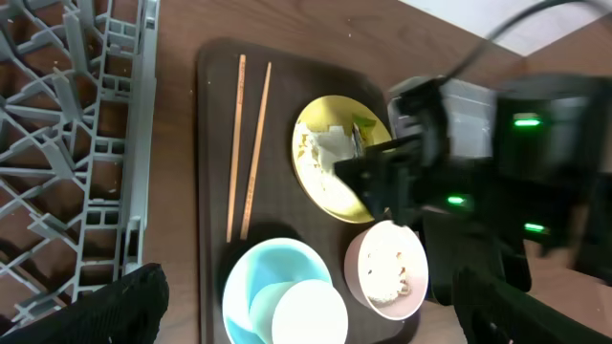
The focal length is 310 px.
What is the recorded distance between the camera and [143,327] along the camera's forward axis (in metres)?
0.087

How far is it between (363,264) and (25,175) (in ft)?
1.211

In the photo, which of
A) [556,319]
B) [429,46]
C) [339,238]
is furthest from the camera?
[429,46]

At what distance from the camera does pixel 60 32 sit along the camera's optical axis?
0.299 m

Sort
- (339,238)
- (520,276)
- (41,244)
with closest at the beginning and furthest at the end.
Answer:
(41,244) → (339,238) → (520,276)

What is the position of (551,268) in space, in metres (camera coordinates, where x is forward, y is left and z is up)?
(0.674, -0.534, -0.209)

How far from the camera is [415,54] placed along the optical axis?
0.628 meters

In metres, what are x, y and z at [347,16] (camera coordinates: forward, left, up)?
(0.551, -0.071, 0.279)

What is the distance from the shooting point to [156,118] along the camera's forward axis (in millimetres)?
337

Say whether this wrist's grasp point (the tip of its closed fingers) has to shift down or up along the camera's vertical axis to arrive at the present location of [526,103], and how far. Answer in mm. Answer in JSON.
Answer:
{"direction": "up", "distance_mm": 76}

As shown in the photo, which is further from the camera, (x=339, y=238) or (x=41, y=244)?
(x=339, y=238)

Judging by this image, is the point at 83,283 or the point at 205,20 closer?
the point at 83,283

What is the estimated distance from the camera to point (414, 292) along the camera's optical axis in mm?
410

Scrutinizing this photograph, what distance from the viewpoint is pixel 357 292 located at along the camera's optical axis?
388 mm

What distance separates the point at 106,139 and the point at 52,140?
90 millimetres

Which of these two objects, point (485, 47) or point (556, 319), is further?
point (485, 47)

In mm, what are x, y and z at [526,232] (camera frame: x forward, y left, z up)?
(219, -156, -43)

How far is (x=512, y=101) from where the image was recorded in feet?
0.637

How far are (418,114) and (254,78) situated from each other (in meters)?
0.232

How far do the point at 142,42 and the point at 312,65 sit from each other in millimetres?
261

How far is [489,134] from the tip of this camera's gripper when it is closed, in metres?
0.183

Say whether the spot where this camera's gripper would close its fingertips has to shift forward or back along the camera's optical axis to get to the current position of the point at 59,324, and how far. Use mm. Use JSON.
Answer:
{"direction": "back", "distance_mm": 34}

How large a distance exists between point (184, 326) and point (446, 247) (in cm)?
41.9

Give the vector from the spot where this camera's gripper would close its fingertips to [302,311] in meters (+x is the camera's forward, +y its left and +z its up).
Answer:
(0.174, 0.003, -0.086)

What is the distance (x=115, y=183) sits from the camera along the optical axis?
297 millimetres

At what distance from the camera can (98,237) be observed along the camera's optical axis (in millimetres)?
277

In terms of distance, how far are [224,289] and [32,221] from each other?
0.175 meters
